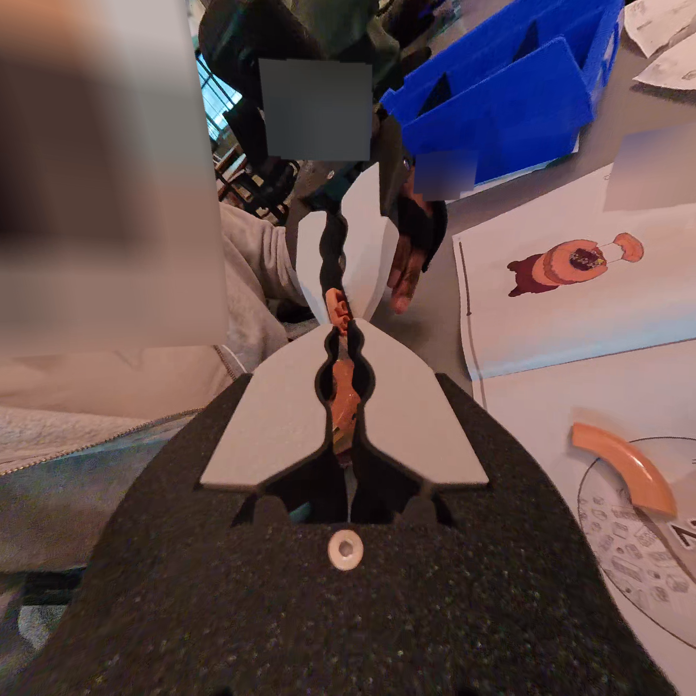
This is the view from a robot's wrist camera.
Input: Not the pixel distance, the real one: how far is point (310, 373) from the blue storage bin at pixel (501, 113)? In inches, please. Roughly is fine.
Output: 14 inches
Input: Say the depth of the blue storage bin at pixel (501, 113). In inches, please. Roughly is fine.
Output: 11 inches
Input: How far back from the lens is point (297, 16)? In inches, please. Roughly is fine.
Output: 27 inches
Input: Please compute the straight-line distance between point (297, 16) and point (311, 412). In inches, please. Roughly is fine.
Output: 40 inches
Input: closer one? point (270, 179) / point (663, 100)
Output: Point (663, 100)
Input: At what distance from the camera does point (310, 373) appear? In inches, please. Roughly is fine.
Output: 4 inches
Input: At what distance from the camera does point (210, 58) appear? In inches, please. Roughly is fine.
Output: 6 inches
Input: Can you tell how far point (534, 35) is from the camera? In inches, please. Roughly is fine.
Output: 14 inches
